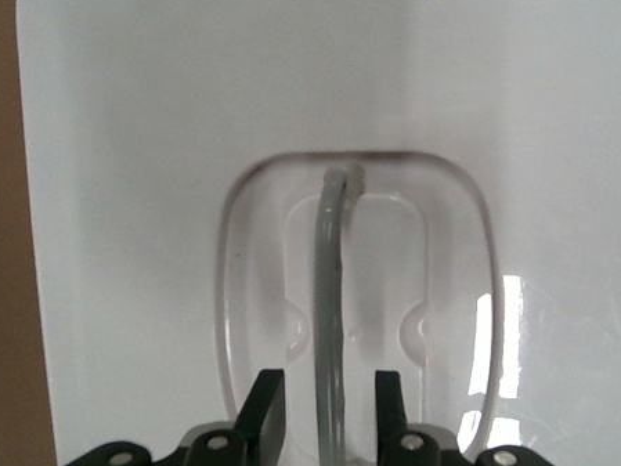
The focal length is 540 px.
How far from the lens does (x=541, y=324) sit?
175 millimetres

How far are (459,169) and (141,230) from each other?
11.2 centimetres

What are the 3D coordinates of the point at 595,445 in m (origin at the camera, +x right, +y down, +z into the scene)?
(0.099, 0.074, 0.179)

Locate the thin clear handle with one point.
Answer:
(331, 338)

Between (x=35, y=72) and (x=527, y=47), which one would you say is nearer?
(x=527, y=47)

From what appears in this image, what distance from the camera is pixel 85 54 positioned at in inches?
7.27

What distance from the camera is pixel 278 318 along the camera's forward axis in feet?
0.640

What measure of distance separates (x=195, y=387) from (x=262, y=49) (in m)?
0.123

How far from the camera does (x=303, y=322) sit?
193 mm

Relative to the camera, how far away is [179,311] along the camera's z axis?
19.9cm

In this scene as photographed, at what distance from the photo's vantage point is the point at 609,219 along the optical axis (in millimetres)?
163

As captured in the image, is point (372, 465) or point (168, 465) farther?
point (372, 465)

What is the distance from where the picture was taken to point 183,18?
0.176 m

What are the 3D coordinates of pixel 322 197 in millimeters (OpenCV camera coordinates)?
(4, -12, 176)

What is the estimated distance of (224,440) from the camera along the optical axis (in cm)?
12.3

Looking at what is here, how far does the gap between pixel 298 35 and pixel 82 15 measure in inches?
2.87

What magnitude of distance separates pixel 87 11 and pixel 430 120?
4.67 inches

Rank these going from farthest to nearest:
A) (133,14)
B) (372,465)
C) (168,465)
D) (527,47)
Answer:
(372,465), (133,14), (527,47), (168,465)
